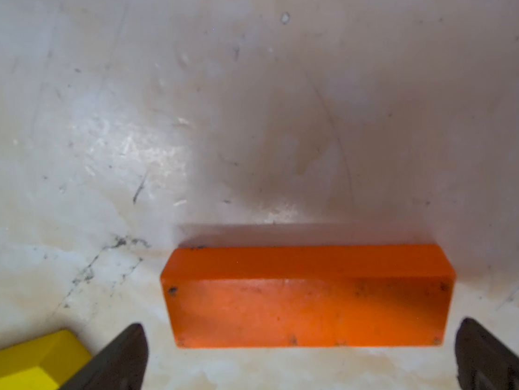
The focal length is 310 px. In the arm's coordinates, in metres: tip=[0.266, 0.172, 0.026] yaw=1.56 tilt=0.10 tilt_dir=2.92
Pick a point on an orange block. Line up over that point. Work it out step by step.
Orange block: pixel (305, 297)
Going straight down, the gripper lands at: (295, 329)
Offset right in the image ≈ 0.003 m
Offset up in the image ≈ 0.012 m
Image right, in the arm's axes = (cos(yaw), sin(yaw)) = (cos(1.56), sin(1.56)) = (0.011, 1.000)
Image up, in the arm's axes = (-sin(yaw), cos(yaw)) = (-1.000, 0.011)
Move = offset right × image right + offset up × image up = 0.003 × (0.011, 1.000) + 0.012 × (-1.000, 0.011) = (-0.012, 0.003) m
Goal = tip + move = (0.266, 0.172) + (-0.012, 0.003) = (0.254, 0.175) m
Distance to move = √((-0.012)² + 0.003²) = 0.012 m
Lined up already (within 0.02 m)? 0.012 < 0.02, so yes
